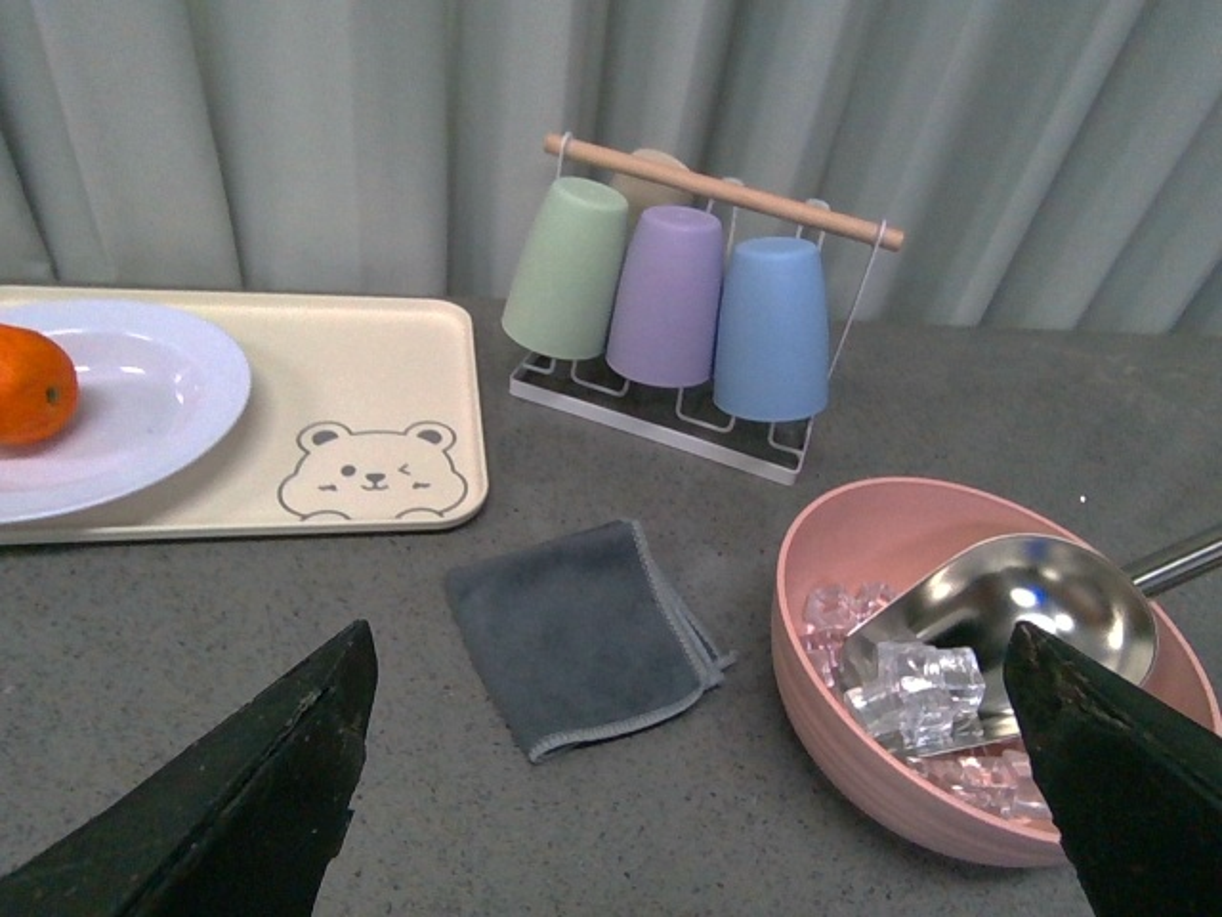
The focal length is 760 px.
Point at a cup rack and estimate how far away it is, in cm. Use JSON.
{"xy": [747, 197], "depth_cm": 51.9}
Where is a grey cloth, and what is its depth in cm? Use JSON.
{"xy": [585, 629], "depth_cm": 41.9}
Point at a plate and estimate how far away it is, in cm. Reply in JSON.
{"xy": [144, 413], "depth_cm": 51.2}
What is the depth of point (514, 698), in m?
0.38
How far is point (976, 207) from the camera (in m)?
0.75
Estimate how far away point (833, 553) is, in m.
0.42
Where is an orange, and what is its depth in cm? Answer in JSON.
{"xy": [31, 384], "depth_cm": 44.2}
